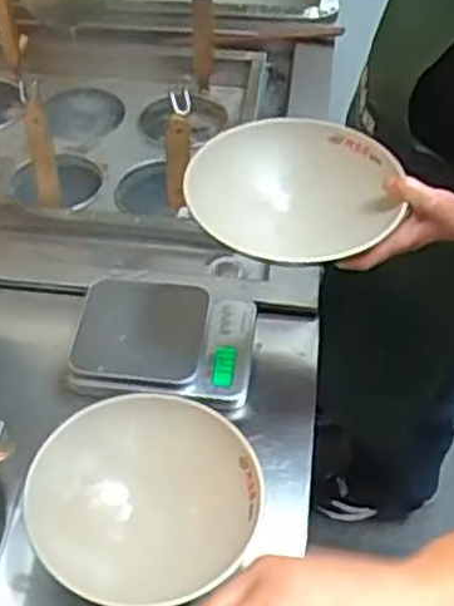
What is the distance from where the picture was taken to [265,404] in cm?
92.1

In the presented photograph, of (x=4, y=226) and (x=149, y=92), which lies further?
(x=149, y=92)

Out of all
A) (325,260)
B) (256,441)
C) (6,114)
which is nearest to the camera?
(325,260)

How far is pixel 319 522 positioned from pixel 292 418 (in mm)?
832

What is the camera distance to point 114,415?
80.5 centimetres

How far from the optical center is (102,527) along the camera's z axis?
718mm

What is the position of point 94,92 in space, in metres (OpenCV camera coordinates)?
(-0.201, -0.319, 1.300)

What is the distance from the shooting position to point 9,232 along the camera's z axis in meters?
1.050

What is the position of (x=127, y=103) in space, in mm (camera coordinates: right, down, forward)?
(-156, -309, 1333)

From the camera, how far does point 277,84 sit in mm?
1413

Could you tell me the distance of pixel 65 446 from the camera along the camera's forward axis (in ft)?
2.614

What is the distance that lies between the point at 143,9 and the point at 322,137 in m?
0.525

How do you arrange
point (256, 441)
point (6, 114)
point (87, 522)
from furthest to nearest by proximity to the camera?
point (6, 114), point (256, 441), point (87, 522)

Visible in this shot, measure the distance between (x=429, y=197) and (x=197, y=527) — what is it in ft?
1.257

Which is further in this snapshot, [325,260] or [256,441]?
[256,441]

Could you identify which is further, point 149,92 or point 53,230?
point 149,92

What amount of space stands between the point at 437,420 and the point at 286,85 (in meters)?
0.600

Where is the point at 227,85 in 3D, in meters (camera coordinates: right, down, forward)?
(0.000, -0.346, 1.386)

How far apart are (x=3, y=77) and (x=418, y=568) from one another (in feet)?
3.559

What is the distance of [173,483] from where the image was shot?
2.558 ft

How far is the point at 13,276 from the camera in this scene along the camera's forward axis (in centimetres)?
102.6

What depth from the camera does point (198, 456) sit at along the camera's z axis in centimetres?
79.5

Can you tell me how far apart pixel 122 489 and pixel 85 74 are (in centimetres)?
77.1
